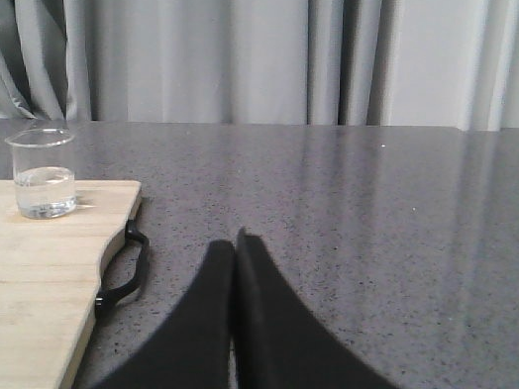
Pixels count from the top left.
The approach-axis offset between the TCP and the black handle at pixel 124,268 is 0.194 meters.
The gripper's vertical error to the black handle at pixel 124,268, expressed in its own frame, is 0.135 meters down.
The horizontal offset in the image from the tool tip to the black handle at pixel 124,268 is 0.079 meters left.
